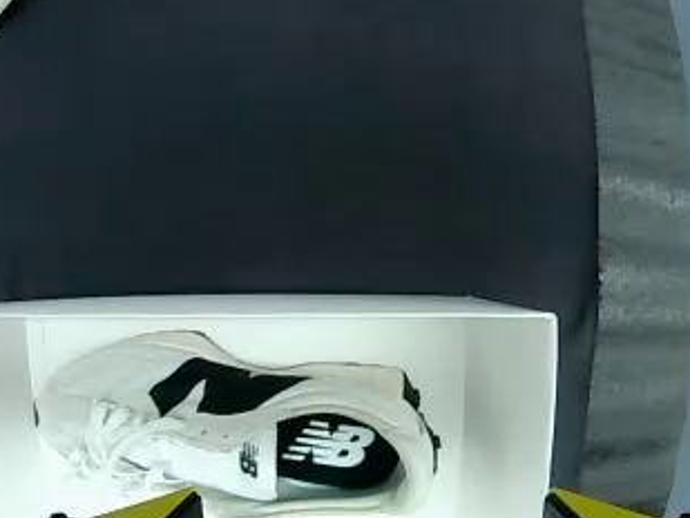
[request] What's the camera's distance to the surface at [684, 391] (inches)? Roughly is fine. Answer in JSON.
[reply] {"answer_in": 14}
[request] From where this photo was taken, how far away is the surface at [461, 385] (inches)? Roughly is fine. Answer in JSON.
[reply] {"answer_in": 14}
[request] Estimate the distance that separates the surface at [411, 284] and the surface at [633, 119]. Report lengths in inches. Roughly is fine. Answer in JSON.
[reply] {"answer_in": 10}
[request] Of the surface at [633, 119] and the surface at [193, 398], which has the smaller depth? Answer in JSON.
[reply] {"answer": "surface at [193, 398]"}
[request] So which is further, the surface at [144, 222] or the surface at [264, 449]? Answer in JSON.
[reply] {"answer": "surface at [144, 222]"}
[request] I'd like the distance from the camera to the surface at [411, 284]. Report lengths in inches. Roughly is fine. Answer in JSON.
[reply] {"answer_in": 14}
